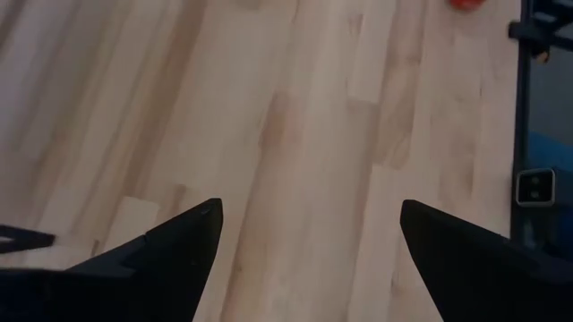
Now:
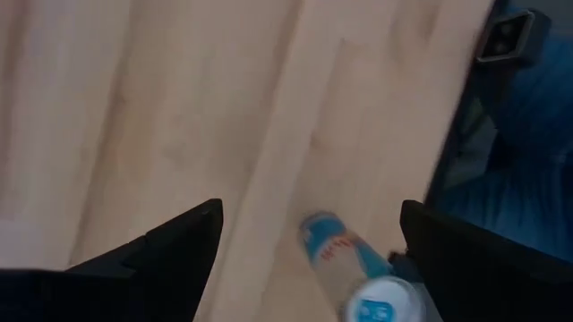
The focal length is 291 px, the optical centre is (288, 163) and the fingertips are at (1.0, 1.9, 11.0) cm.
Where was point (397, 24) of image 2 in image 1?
[444, 182]
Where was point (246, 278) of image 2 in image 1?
out of view
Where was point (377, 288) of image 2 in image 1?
out of view
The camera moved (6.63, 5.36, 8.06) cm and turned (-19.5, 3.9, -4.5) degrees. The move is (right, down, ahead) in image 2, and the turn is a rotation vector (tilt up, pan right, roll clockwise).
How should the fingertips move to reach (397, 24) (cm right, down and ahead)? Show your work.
Match in image 1: (444, 182)
Lens distortion: small
Without the rotation = (444, 182) rotated by (19.5, -3.9, 4.5) degrees = (425, 94)
Shift in y = 94 − 24 = 70 px
Pixels from centre = 94 − 163 = -69 px
Depth = (focal length × move down − pixels from centre × move ahead) ÷ shift = (291 × 5.36 − (-69) × 8.06) ÷ 70 = (1559.76 − (-556.14)) ÷ 70 = 2115.9 ÷ 70 = 30.2 cm
Right of the camera ≈ 11.5 cm
Down from the camera ≈ -14.7 cm
Offset = (right, down, depth) − fingertips = (11.5, -14.7, 30.2) − (1.0, 1.9, 11.0) = (10.5, -16.6, 19.2) cm
Between the fingers? no
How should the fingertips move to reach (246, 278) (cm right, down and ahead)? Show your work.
Match in image 1: out of view, so can't triangulate
Depth by eye ≈ 30.5 cm
Right of the camera = (x − centre x) × depth ÷ focal length = (246 − 288) × 30.5 ÷ 291 = -4.4 cm
Down from the camera = (y − centre y) × depth ÷ focal length = (278 − 163) × 30.5 ÷ 291 = 12.1 cm
Offset = (right, down, depth) − fingertips = (-4.4, 12.1, 30.5) − (1.0, 1.9, 11.0) = (-5.4, 10.2, 19.5) cm
Between the fingers? no
